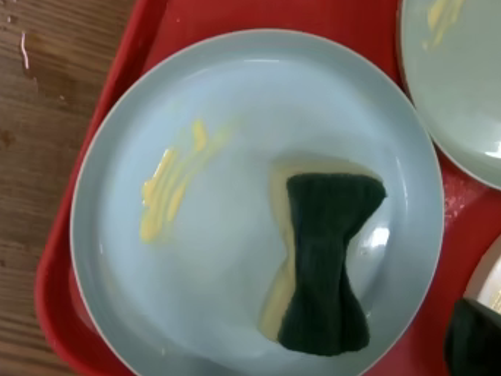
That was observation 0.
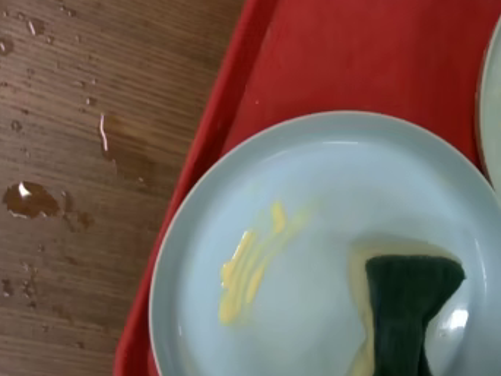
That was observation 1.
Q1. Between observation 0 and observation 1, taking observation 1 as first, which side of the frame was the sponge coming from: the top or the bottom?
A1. The bottom

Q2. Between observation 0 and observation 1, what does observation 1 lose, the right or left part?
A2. Right

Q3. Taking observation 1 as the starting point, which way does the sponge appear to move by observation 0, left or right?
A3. Left

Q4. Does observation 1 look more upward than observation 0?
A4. Yes

